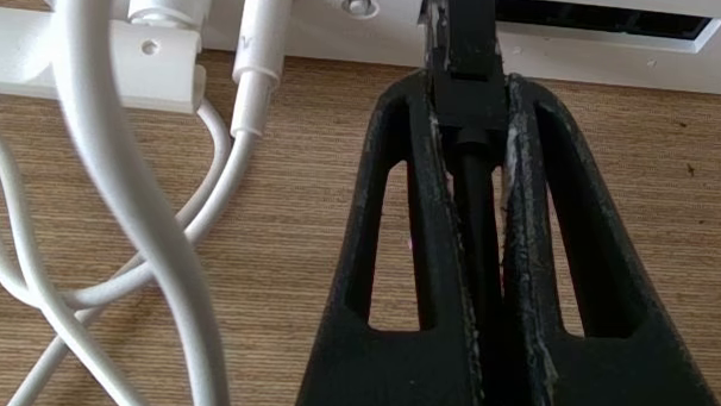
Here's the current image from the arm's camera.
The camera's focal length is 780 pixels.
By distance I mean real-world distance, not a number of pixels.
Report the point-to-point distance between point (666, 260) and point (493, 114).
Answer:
Just about 5.5 centimetres.
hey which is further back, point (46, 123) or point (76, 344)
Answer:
The more distant is point (46, 123).
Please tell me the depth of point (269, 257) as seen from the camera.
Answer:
Approximately 13.8 centimetres.
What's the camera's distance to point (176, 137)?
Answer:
Roughly 14.5 centimetres.
